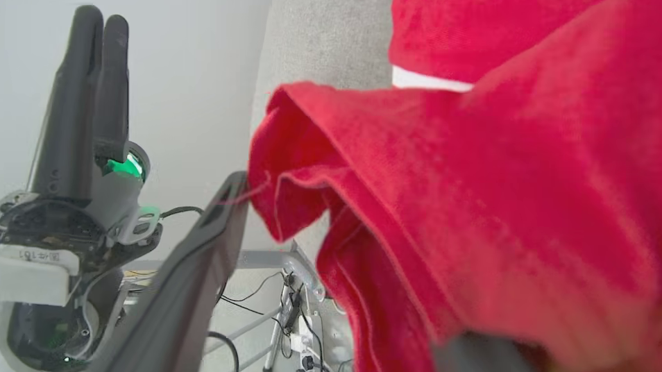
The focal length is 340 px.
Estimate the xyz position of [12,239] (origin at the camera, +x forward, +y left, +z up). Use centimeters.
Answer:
(13.7, 13.7, -2.3)

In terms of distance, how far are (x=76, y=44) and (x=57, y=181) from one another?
0.062 metres

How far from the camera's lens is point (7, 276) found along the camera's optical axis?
132 millimetres

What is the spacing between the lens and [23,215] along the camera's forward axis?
13.8 cm

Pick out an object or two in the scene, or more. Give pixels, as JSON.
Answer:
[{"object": "garment", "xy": [565, 158]}]

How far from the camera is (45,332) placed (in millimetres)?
169

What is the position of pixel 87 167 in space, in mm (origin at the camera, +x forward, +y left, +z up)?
(150, 113, 8)

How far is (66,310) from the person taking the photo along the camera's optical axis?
169mm

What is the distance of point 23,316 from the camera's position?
0.530ft

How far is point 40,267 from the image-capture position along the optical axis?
137mm

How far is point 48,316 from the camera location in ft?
0.545

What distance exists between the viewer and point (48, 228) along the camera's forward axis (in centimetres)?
14.5
